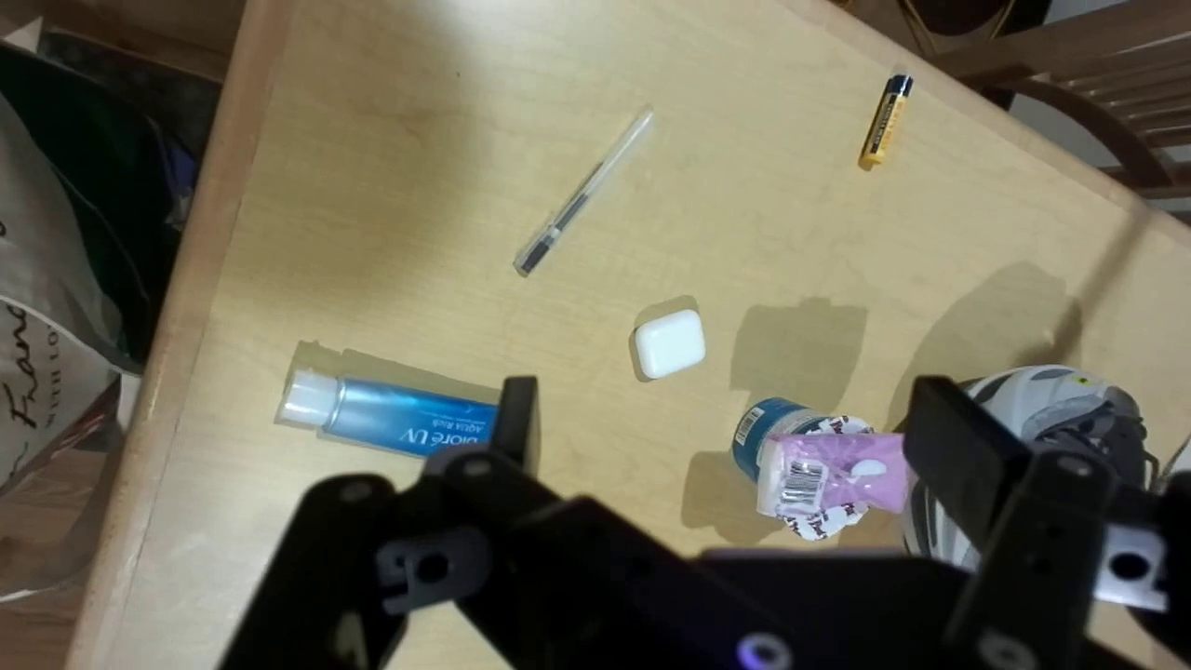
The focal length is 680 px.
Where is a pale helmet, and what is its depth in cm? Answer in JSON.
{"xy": [1056, 410], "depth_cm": 53.0}
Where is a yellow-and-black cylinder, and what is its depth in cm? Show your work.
Pixel: (884, 124)
Edges: (867, 167), (903, 74)
Size in the image = √((903 − 867)² + (167 − 74)²) = 100 px
Physical size ≈ 7.4 cm
Depth = focal length × physical size ÷ size in the image = 680 × 7.4 ÷ 100 = 50.3 cm
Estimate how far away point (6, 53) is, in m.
0.44
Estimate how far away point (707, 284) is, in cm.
51.9
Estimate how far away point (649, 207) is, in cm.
48.6
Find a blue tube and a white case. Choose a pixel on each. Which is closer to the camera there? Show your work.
Blue tube: at (399, 416), depth ≈ 43.6 cm
White case: at (671, 342), depth ≈ 50.1 cm
Compare the depths: 43.6 < 50.1
Closer to the camera: blue tube
